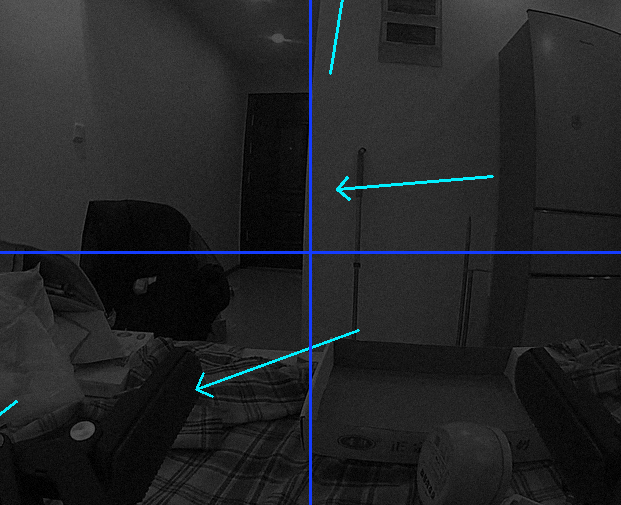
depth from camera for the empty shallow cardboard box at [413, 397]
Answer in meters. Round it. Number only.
0.4

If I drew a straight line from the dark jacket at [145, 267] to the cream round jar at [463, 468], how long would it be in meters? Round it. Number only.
1.5

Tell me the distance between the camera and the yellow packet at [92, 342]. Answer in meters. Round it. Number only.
0.4

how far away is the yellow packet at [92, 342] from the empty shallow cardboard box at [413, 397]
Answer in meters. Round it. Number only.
0.4

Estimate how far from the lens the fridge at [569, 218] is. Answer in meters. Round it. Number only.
1.2

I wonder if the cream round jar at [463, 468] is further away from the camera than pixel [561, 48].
No.

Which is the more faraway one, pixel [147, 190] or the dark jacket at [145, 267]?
pixel [147, 190]

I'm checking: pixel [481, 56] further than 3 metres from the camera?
No.

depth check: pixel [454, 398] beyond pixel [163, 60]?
No.

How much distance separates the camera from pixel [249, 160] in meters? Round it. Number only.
4.5

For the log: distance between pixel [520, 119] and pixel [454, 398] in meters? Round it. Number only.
1.4

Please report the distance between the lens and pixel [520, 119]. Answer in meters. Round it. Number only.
1.3

